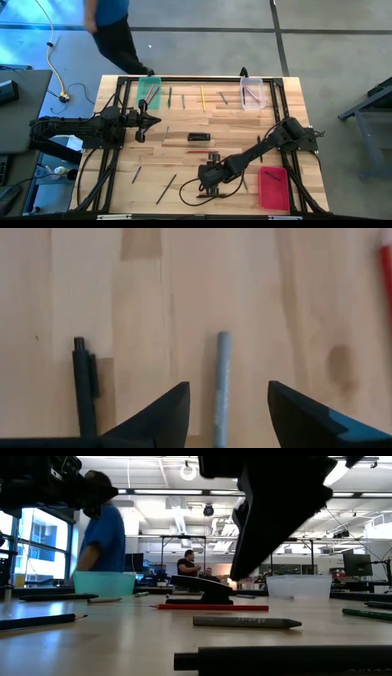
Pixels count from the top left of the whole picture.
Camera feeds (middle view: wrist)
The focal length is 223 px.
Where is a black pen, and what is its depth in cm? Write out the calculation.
Pixel: (84, 389)
Edges: (76, 387), (97, 385)
Apparent span = √((97 - 76)² + (387 - 385)²) = 21 px
Real span ≈ 1.3 cm
Distance from the camera = focal length × real span / apparent span = 223 × 1.3 / 21 = 13.8 cm
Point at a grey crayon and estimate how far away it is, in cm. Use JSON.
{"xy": [223, 396], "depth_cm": 14.2}
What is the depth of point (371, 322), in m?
0.145
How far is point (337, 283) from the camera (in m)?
0.148
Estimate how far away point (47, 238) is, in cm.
15.3
